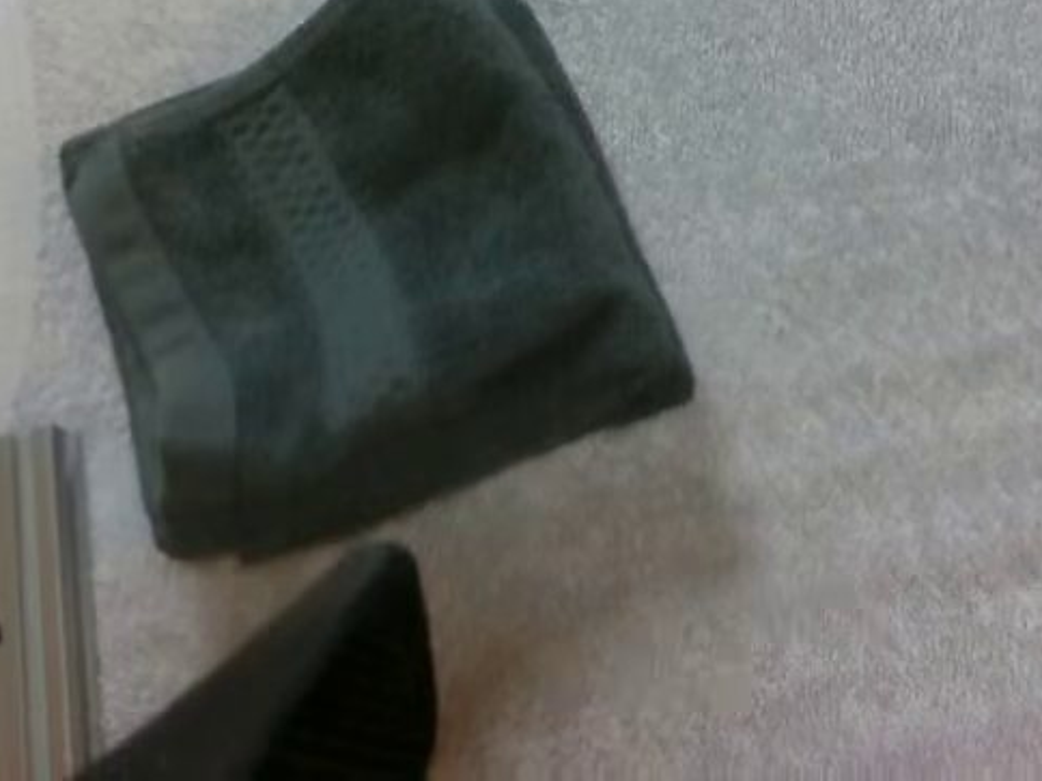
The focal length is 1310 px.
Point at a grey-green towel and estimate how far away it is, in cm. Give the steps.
Position in the image: (373, 280)
Opposite edges: (269, 54), (438, 491)
Size in the image = sqrt((438 - 269)^2 + (491 - 54)^2) = 469 px
True size ≈ 13.7 cm
Depth = focal length * true size / size in the image = 1310 * 13.7 / 469 = 38.3 cm
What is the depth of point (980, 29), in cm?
41.9
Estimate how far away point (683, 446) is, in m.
0.381
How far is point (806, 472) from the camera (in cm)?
37.6
